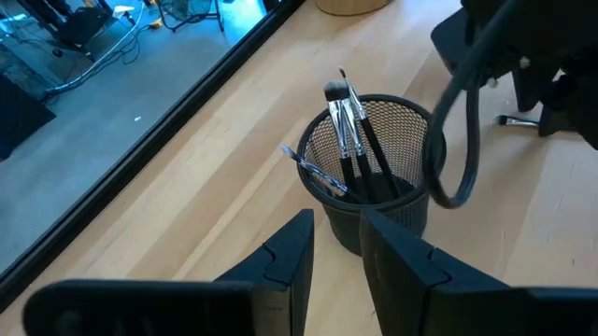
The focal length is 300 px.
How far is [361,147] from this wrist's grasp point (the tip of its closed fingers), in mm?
112

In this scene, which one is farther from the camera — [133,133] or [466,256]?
[133,133]

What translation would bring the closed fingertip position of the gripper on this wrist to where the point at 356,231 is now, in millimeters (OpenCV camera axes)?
(27, 22, 96)

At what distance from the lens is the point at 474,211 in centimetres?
25.1

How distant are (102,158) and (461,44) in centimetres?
226.4

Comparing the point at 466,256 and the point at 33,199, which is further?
the point at 33,199

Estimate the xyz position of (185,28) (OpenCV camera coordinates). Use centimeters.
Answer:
(-104.3, -127.9, 269.9)

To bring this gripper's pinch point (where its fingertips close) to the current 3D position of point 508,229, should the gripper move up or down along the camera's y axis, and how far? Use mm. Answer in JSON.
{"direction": "down", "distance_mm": 27}

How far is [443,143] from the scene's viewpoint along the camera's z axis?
17.5 centimetres

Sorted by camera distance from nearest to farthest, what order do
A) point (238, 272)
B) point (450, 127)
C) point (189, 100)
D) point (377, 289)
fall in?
point (238, 272) → point (377, 289) → point (450, 127) → point (189, 100)

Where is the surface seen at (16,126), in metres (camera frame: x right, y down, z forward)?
(-2.184, -0.340, 2.296)

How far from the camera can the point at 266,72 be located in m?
0.431

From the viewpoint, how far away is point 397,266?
0.070 m

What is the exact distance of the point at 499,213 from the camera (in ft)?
0.803

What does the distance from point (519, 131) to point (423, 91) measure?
0.101 meters

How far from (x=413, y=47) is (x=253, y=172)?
254 millimetres

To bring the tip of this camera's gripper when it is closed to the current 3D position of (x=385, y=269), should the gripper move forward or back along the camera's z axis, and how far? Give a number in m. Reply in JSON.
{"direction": "back", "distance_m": 0.032}

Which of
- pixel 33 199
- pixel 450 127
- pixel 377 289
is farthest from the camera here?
pixel 33 199

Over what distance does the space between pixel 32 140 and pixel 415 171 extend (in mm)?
3039

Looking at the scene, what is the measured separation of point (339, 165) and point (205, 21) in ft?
9.541

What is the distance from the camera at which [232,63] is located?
45.0cm

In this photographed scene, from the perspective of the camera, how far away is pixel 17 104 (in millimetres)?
2258

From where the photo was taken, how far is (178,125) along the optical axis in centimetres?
41.1

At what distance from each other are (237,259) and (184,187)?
120 millimetres

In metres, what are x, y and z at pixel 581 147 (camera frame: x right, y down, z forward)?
(0.239, -0.020, 0.256)

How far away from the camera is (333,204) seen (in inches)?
6.86

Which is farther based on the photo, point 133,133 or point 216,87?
point 133,133
